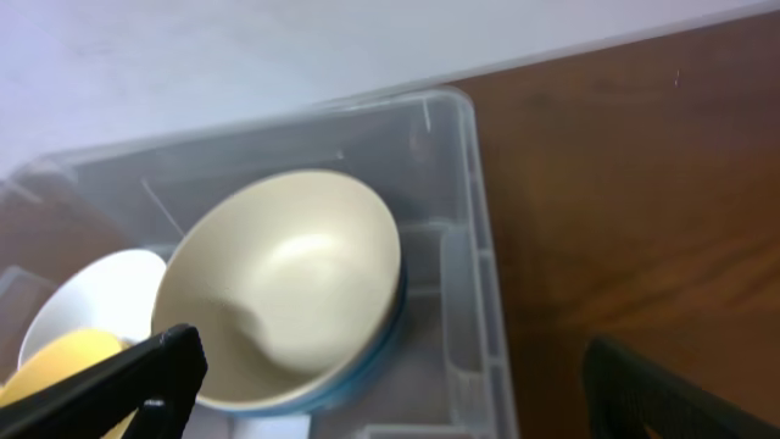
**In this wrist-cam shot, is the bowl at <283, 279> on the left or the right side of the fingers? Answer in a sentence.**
In the photo, the bowl at <283, 279> is found to the left of the gripper.

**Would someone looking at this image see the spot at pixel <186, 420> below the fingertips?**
Yes.

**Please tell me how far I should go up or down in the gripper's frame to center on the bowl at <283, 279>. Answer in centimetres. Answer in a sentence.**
In the end effector's frame, the vertical correction needed to align with the bowl at <283, 279> is 10.5 centimetres down.

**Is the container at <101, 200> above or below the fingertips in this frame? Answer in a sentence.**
In the frame, the container at <101, 200> is above the fingertips.

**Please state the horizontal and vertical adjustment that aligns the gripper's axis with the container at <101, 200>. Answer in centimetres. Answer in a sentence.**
The alignment correction needed for the container at <101, 200> in the tool frame is 26.2 centimetres to the left and 6.3 centimetres down.

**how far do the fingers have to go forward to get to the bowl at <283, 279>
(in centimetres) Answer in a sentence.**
Along the tool axis, the bowl at <283, 279> sits beyond the tool tip by 19.4 centimetres.

